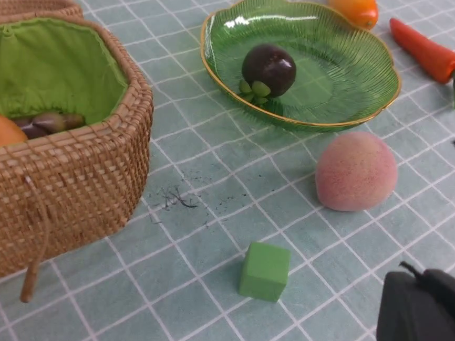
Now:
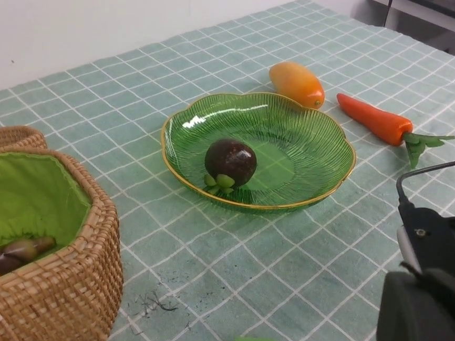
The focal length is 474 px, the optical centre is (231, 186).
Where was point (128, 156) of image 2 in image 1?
[163, 49]
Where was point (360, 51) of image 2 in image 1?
out of view
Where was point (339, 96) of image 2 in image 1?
[392, 21]
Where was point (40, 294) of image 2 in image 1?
[70, 164]
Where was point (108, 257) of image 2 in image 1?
[139, 141]
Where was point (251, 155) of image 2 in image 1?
[291, 66]
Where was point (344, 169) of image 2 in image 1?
[386, 98]
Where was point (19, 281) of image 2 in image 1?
[51, 147]
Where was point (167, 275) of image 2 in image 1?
[190, 173]
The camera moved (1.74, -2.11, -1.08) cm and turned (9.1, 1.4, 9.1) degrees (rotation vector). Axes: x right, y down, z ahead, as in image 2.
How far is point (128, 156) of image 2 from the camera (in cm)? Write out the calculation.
Match in image 1: (163, 49)
Lens distortion: small
Corrected for the turn = (163, 49) rotated by (-9.1, -1.4, -9.1) degrees = (139, 140)
Disparity in y = 140 - 156 = -16 px
Pixels from centre = 140 - 186 = -46 px
Depth = (focal length × move down - pixels from centre × move ahead) / disparity = (474 × (-2.11) - (-46) × (-1.08)) / (-16) = (-1000.14 - 49.68) / (-16) = -1049.82 / (-16) = 65.6 cm
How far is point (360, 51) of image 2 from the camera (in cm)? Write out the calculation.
Match in image 1: out of view, so can't triangulate
Estimated depth ≈ 102.7 cm
